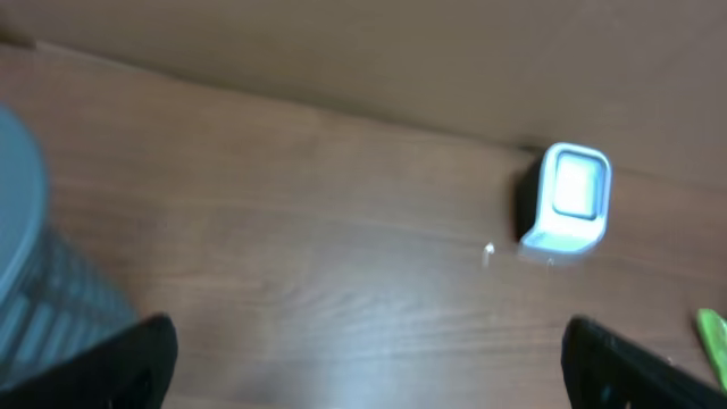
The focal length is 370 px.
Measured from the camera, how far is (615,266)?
51.5cm

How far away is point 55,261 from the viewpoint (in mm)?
194

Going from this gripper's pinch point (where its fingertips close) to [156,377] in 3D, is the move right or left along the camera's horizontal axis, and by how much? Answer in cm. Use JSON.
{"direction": "left", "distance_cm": 4.9}

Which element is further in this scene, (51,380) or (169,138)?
(169,138)

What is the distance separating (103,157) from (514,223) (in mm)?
535

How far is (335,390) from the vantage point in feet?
1.259

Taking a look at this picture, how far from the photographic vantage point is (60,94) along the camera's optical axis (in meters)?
0.466

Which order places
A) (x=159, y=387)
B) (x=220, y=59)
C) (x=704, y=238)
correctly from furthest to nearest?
(x=704, y=238) > (x=220, y=59) > (x=159, y=387)

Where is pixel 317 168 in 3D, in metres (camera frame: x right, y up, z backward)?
(-0.064, 0.049, -0.491)

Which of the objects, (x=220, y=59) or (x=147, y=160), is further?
(x=220, y=59)

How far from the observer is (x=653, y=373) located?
0.065 metres

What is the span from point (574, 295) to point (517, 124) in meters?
0.246

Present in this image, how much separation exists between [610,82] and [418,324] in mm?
370

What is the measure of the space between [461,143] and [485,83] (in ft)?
0.357

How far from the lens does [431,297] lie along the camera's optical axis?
0.445 m

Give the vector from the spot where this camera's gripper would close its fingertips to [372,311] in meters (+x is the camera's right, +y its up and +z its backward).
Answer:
(0.008, -0.088, -0.330)

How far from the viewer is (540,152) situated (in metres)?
0.577

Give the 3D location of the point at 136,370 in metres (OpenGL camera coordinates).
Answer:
(-0.050, -0.036, -0.080)

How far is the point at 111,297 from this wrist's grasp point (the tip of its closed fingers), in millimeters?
268

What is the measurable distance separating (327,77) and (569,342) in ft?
1.516

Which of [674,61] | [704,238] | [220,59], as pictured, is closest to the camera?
[674,61]

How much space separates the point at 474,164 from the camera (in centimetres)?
54.3

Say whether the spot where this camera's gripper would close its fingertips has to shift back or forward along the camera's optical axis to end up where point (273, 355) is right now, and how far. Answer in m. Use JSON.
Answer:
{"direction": "forward", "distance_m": 0.291}

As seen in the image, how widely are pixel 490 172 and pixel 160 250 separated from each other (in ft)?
1.457

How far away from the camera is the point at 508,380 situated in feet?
1.382

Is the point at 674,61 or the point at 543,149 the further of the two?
the point at 543,149

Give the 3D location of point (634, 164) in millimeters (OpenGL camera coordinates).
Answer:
(425, 66, -578)
